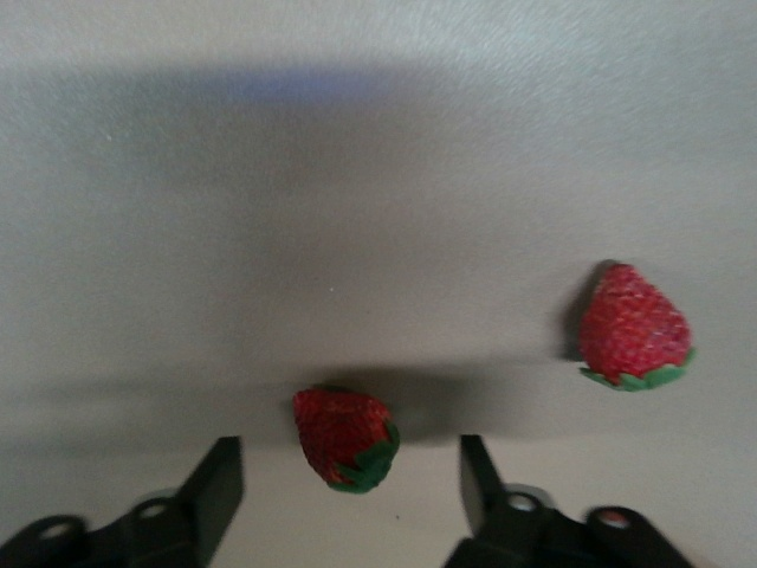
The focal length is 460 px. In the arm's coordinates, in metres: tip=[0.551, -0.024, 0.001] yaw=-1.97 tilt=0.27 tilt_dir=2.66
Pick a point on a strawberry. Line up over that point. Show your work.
Strawberry: at (348, 432)
Where the gripper would land: (351, 452)
Offset right in the image: about 0.000 m
Offset up in the image: about 0.017 m
Image right, in the arm's axes = (cos(yaw), sin(yaw)) = (cos(-1.97), sin(-1.97)) = (-0.389, -0.921)
Image up, in the arm's axes = (-sin(yaw), cos(yaw)) = (0.921, -0.389)
Move = offset right * image right + offset up * image up = 0.000 * (-0.389, -0.921) + 0.017 * (0.921, -0.389) = (0.016, -0.007) m
Goal = tip + move = (0.551, -0.024) + (0.016, -0.007) = (0.567, -0.031) m
Distance to move = sqrt(0.016^2 + (-0.007)^2) = 0.017 m
Lined up to begin with (within 0.02 m)? 0.017 < 0.02, so yes
